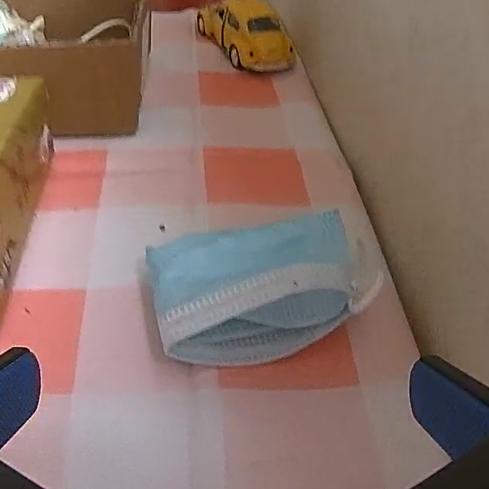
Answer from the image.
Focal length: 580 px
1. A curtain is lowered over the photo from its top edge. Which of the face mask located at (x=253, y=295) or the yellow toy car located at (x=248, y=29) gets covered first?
The yellow toy car.
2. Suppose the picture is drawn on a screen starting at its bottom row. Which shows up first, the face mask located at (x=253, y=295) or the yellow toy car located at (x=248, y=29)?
The face mask.
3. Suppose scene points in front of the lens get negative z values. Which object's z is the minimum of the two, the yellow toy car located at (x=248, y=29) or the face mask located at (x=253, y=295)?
The yellow toy car.
